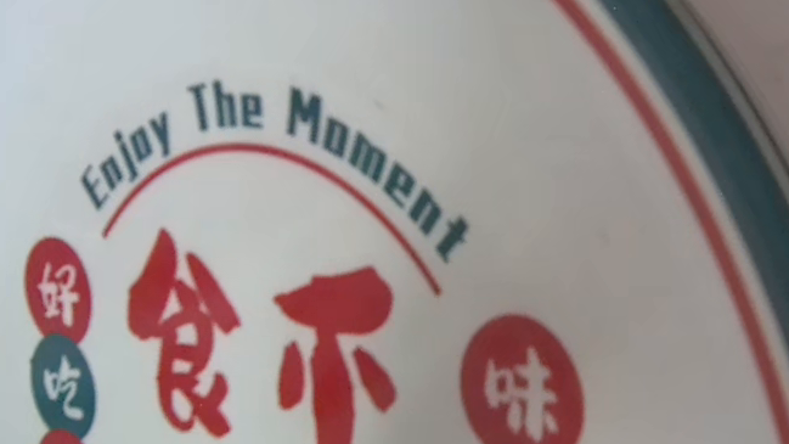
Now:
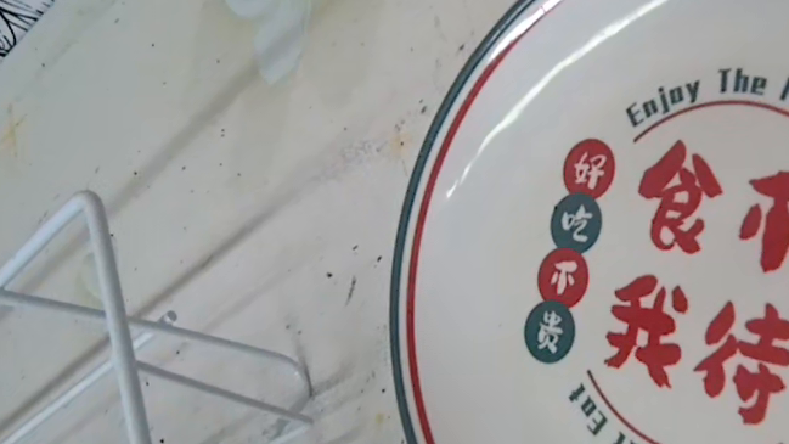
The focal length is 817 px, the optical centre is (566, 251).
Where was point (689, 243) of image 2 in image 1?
[215, 419]
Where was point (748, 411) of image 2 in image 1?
out of view
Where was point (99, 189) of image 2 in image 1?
out of view
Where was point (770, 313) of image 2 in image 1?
out of view
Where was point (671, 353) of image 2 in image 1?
out of view
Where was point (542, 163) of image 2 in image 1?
out of view
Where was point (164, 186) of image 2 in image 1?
out of view
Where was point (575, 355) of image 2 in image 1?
out of view
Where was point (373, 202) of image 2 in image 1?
out of view
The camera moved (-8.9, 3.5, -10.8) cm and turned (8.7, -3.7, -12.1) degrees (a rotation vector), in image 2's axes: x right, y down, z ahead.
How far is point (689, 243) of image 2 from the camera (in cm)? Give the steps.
In image 1: (215, 419)
Lens distortion: small, but non-square pixels can throw off triangulation
Depth by eye: about 23.7 cm
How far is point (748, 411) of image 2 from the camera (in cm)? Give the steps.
In image 1: out of view, so can't triangulate
Depth by eye: about 22.2 cm
